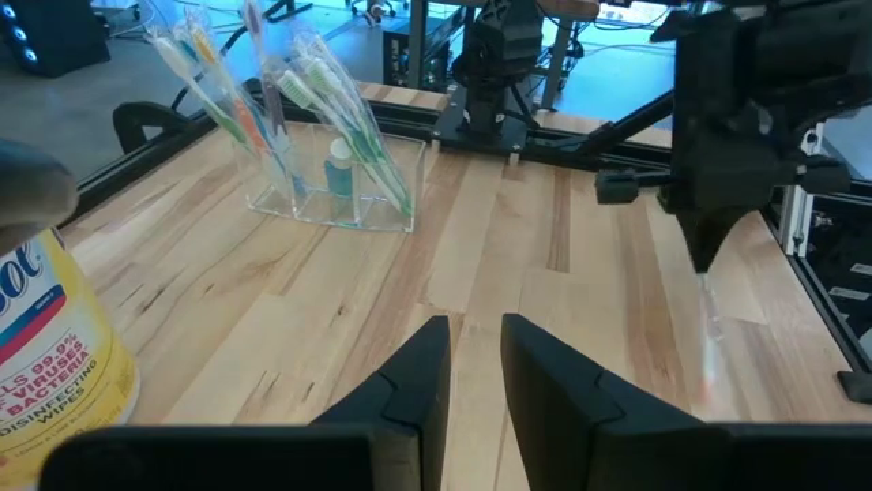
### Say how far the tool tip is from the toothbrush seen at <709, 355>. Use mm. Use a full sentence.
The separation between the fingertips and the toothbrush seen at <709, 355> measures 336 mm.

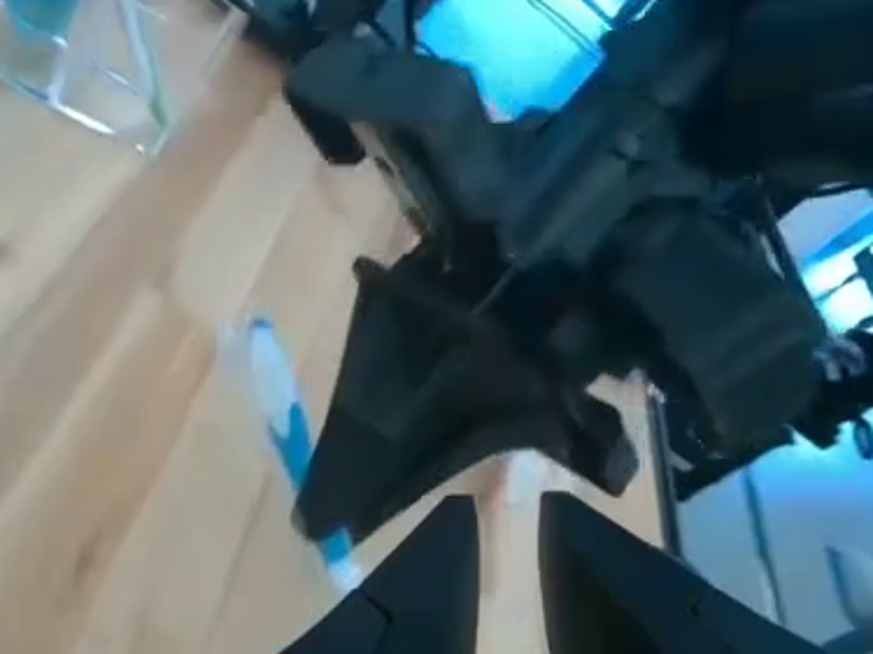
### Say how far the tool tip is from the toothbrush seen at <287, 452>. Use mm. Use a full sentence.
The separation between the fingertips and the toothbrush seen at <287, 452> measures 268 mm.

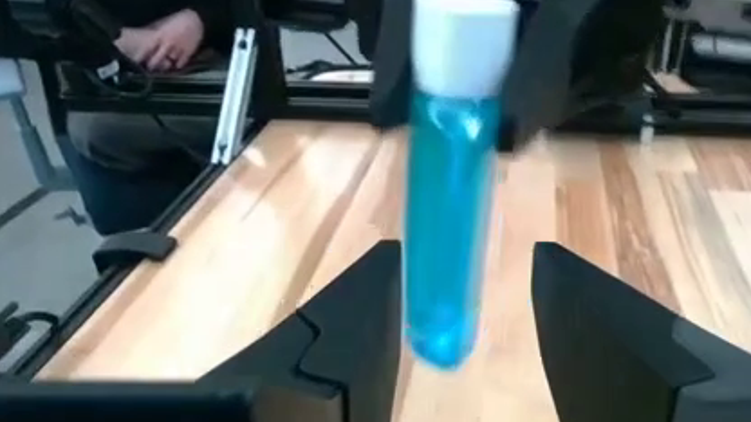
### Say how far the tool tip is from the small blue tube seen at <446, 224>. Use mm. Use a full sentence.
The separation between the fingertips and the small blue tube seen at <446, 224> measures 26 mm.

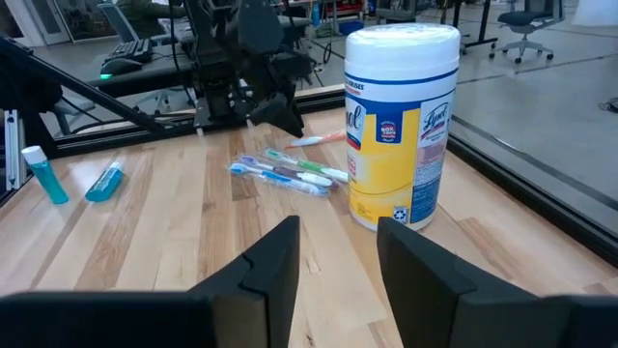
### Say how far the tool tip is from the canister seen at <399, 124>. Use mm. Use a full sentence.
The separation between the fingertips and the canister seen at <399, 124> measures 208 mm.

